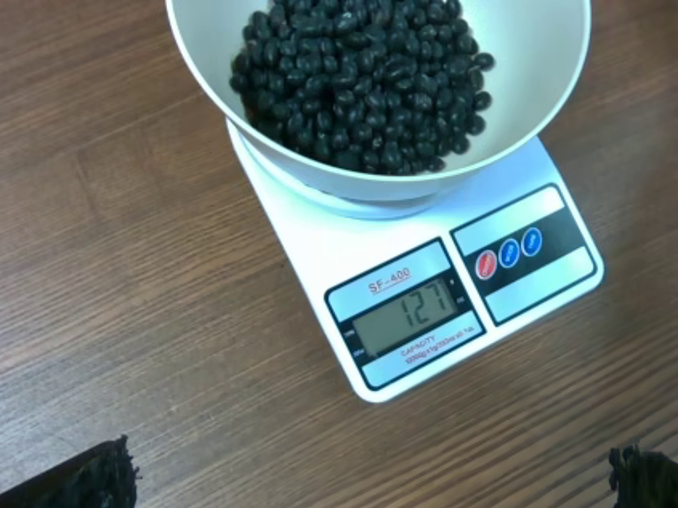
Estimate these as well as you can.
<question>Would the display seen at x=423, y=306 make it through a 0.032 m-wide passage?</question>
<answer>Yes</answer>
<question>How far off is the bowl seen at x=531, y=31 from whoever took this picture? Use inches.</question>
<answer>9.7 in</answer>
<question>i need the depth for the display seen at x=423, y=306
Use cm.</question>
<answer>26.6 cm</answer>
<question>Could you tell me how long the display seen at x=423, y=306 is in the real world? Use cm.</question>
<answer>5.0 cm</answer>
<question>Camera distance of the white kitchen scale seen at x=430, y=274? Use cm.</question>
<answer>26.8 cm</answer>
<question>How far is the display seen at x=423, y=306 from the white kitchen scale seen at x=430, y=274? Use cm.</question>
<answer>1.7 cm</answer>
